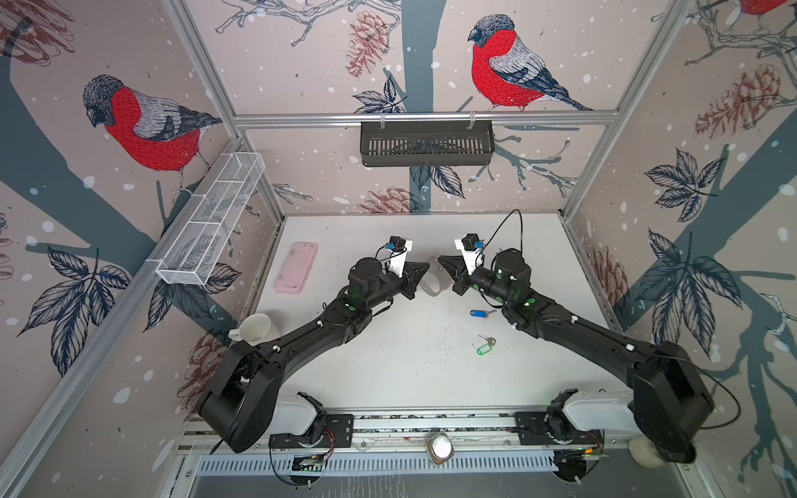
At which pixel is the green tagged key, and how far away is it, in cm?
(484, 349), 88.3 cm
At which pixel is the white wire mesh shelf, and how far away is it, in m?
(225, 194), 0.879 m
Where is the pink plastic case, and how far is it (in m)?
(292, 278), 1.030 m
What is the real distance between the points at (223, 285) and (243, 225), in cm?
21.5
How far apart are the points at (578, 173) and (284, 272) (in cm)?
113.7
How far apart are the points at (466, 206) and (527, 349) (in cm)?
61.2
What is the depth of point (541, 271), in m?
1.066
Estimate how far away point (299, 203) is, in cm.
126.2
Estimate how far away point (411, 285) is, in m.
0.702
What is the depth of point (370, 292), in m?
0.651
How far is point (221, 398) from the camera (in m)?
0.441
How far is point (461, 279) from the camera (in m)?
0.683
